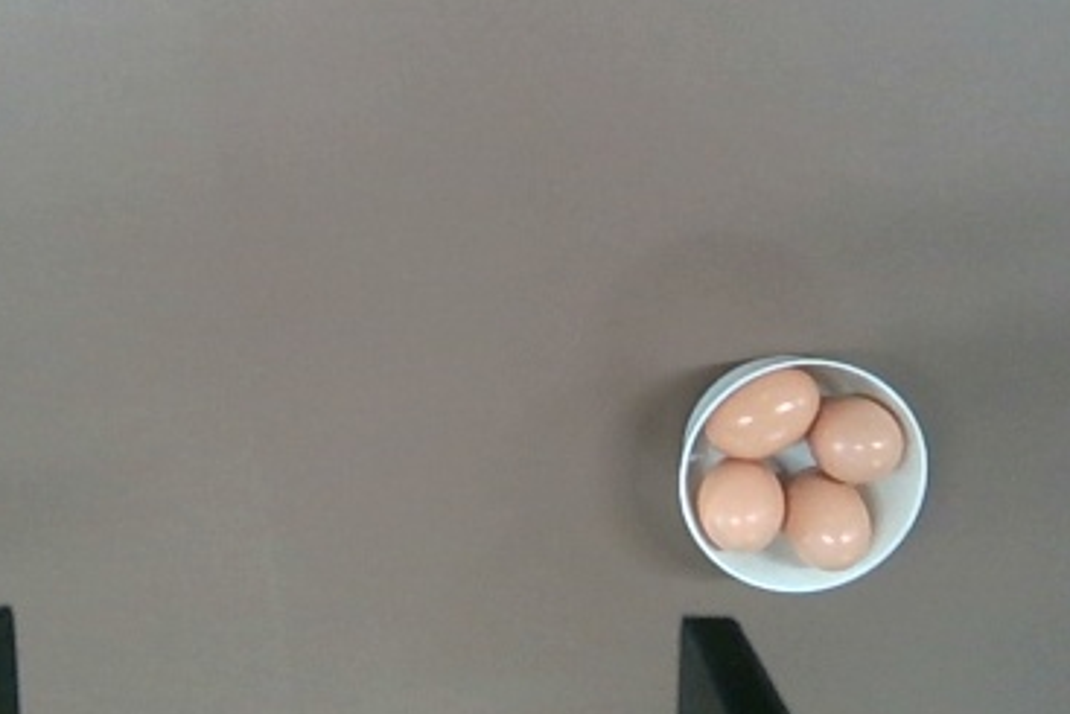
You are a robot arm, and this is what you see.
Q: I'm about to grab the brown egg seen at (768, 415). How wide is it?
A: About 36 millimetres, judging by the image.
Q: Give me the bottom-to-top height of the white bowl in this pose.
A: Its top is 48 millimetres up.
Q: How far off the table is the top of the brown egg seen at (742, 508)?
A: It reaches 58 millimetres.
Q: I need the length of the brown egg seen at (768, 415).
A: 55 millimetres.
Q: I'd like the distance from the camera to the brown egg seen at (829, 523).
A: 512 millimetres.
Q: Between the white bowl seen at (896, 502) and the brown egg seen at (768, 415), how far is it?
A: About 80 millimetres apart.
